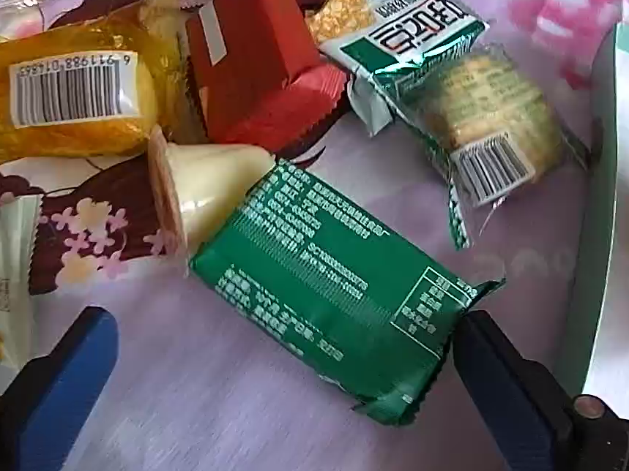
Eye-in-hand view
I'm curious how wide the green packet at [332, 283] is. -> about 42 mm
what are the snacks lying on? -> a pale purple cloth with a floral pattern
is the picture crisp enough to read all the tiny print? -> no, it's a bit soft and grainy, so much of the small print is hard to read.
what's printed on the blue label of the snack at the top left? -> the label on that yellow-wrapped snack is white, not blue, and it has a barcode on it.
